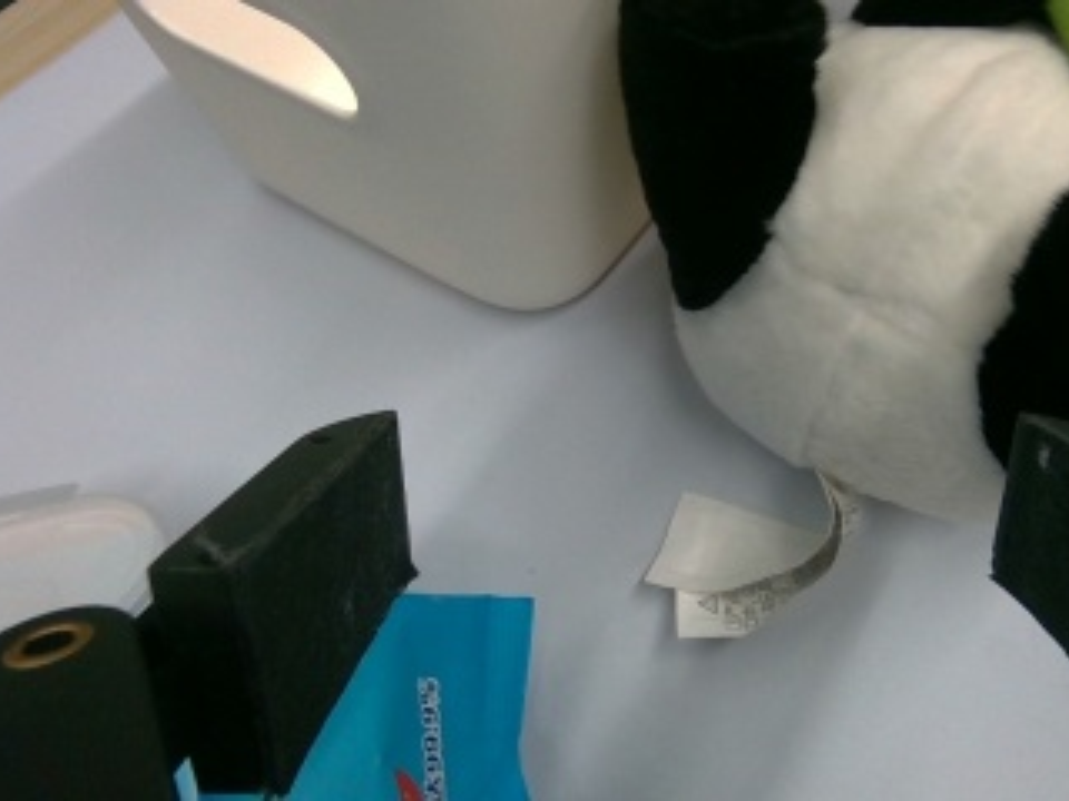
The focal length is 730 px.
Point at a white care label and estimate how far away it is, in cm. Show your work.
Location: (749, 565)
Edges: (742, 511), (756, 627)
Apparent size = √((756 − 742)² + (627 − 511)²) = 117 px
Actual size ≈ 3.4 cm
Depth = focal length × actual size / apparent size = 730 × 3.4 / 117 = 21.2 cm
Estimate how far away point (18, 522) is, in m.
0.186
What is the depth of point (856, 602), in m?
0.211
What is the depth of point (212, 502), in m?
0.230
